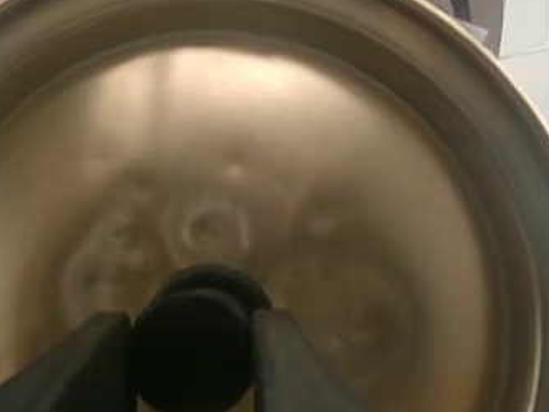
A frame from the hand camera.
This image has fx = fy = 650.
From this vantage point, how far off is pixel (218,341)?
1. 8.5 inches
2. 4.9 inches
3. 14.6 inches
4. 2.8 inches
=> 2.
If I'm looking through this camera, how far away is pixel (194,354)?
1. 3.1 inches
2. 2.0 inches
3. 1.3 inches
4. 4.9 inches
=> 4.
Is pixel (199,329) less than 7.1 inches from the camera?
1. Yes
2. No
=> 1.
